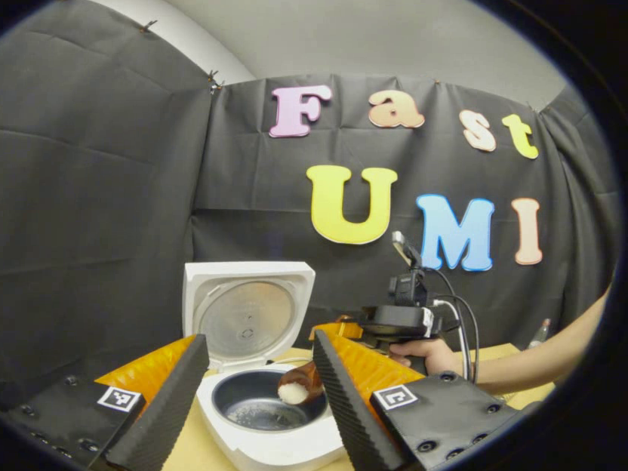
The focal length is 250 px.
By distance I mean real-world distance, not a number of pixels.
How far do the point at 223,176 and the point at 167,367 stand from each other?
1.082 metres

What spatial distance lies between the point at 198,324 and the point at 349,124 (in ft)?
3.396

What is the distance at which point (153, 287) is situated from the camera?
777 mm

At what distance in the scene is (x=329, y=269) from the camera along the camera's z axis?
951 millimetres

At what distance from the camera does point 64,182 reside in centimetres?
39.0

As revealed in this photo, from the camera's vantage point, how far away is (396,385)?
8.5 cm

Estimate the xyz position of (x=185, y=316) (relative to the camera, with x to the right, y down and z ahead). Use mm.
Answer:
(-208, 159, 341)

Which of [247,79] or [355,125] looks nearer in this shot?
[355,125]

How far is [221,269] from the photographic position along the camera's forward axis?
0.360 m

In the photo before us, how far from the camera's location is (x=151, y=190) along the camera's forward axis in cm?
75.3

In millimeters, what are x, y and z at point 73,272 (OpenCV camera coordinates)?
(-696, 138, 439)

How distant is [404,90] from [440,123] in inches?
9.70

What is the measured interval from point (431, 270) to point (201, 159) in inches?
46.81

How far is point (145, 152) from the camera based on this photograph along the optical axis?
0.695 m

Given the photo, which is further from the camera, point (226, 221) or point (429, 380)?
point (226, 221)

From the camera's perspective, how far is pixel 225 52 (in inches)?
67.54

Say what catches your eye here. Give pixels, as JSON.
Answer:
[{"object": "wooden spoon", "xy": [298, 388]}, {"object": "white rice cooker", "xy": [268, 450]}]

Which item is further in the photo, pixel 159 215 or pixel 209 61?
pixel 209 61
